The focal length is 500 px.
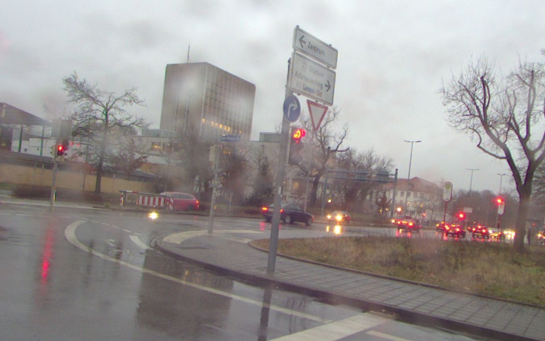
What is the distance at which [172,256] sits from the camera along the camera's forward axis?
12.6 m

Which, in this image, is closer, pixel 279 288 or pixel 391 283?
pixel 279 288

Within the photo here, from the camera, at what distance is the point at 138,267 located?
33.3 ft

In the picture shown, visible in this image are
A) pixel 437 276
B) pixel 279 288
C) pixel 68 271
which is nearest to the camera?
pixel 68 271

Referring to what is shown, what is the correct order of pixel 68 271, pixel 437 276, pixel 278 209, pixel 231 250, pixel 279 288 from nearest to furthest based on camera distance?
pixel 68 271, pixel 279 288, pixel 437 276, pixel 231 250, pixel 278 209

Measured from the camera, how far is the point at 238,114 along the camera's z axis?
37.0ft

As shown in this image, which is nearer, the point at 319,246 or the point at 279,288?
the point at 279,288

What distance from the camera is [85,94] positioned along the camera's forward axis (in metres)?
54.1

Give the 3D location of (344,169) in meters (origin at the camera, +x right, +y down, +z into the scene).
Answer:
(10.56, -0.13, 72.61)

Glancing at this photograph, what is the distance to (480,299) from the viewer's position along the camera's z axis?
10099 mm

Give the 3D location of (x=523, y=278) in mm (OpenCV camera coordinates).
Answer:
(6206, 2557, 11821)

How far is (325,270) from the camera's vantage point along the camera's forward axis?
1186 cm

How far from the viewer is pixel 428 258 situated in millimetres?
14555

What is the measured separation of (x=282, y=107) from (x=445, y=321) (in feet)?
18.1

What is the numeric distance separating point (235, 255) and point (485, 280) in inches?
247

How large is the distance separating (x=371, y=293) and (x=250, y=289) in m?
2.39

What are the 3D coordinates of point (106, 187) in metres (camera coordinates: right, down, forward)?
(-22.27, 2.33, 67.67)

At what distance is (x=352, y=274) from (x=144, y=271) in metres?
4.80

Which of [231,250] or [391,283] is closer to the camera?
[391,283]

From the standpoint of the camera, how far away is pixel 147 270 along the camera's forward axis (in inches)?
389

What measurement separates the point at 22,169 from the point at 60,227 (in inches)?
1878

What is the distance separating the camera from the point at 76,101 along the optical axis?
176 ft

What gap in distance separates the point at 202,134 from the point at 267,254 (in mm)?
57401
